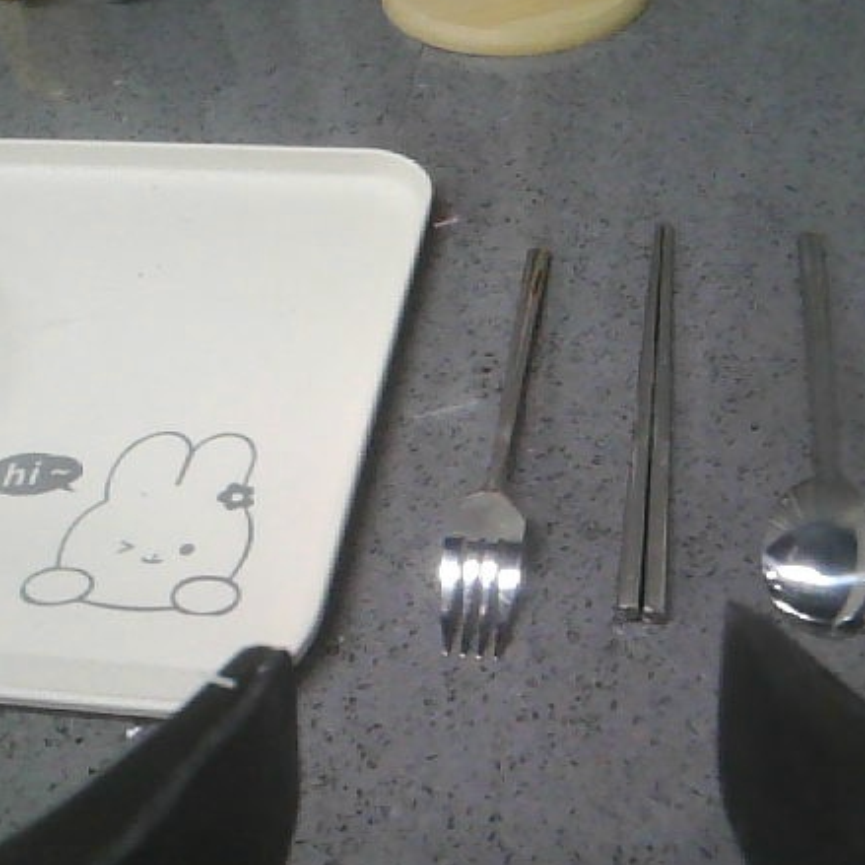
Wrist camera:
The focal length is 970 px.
| the slim shiny metal utensil handle at pixel (536, 259) target offset from fingertips | Right: 0.012 meters, then up: 0.004 meters, then forward: 0.293 meters. |
| camera range to the thin metal utensil at pixel (647, 511) | 0.304 meters. |
| side offset from the gripper to the thin metal utensil at pixel (647, 511) | Right: 0.044 meters. |
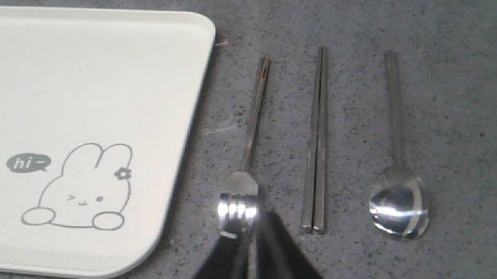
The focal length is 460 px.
| camera range to the silver fork at pixel (239, 206) | 0.295 meters. |
| side offset from the gripper to the slim shiny metal utensil handle at pixel (263, 64) | Right: 0.010 meters. |
